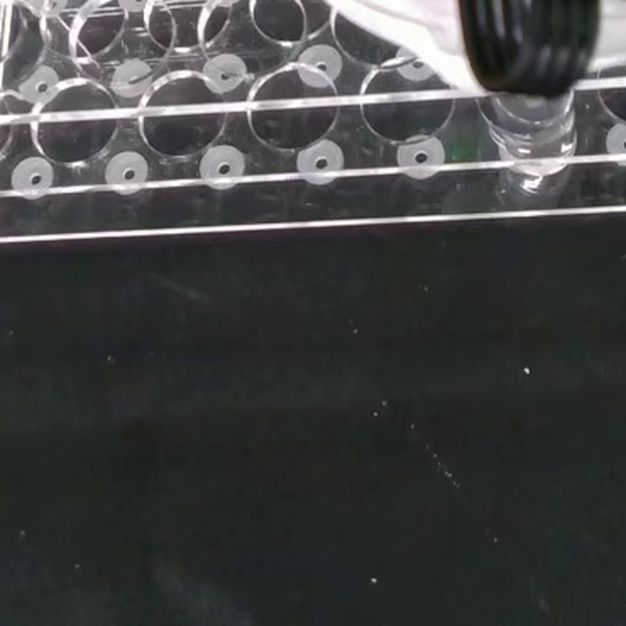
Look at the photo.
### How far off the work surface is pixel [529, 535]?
0.0 inches.

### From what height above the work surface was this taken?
9.2 inches.

